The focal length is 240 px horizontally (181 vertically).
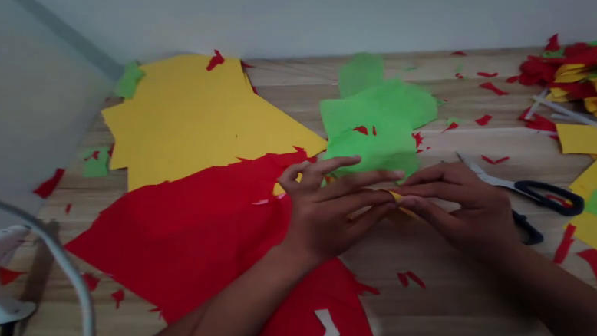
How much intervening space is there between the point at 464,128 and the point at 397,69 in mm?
184

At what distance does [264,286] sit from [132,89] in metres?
0.50

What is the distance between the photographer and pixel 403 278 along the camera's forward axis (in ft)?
0.76

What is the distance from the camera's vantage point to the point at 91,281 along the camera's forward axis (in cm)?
31.0

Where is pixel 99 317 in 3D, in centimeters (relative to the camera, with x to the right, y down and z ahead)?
(-21.7, 22.2, 28.7)

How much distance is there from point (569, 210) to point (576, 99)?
234 mm

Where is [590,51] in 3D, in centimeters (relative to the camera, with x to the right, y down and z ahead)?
(45.3, -24.2, 32.8)

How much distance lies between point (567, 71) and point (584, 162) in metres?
0.19

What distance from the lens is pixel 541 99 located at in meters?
0.32

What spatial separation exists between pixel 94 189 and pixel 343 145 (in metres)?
0.37

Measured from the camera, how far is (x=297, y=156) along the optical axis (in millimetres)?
340

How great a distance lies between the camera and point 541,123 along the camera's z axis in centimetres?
30.4

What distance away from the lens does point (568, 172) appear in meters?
0.25

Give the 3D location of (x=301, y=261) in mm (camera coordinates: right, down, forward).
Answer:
(3, 110, 203)

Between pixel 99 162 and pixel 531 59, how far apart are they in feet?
2.34

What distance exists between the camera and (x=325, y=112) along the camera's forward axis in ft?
1.16

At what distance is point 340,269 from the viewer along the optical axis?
9.95 inches

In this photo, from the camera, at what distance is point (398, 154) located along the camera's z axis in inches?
11.95
